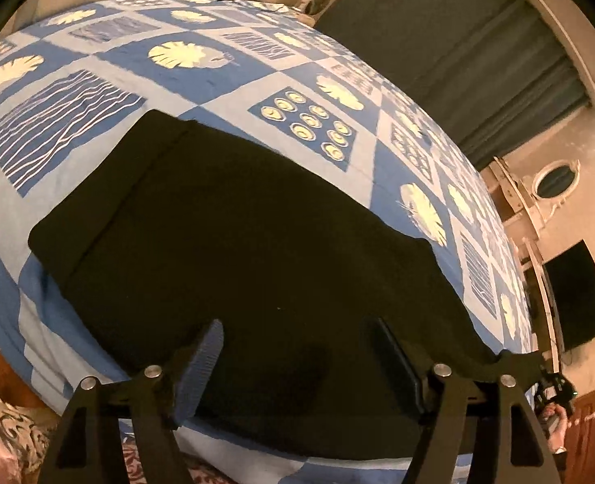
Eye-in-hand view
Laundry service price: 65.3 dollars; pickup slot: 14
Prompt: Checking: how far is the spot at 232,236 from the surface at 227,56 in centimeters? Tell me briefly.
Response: Close to 38.0 centimetres.

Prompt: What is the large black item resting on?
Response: A patterned bed cover

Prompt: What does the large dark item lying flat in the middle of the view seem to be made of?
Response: Fabric

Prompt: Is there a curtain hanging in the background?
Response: Yes, a dark curtain

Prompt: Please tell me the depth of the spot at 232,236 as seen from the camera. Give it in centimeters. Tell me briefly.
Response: That's 14.8 centimetres.

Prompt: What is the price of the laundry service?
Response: The laundry service price is 65.3 dollars.

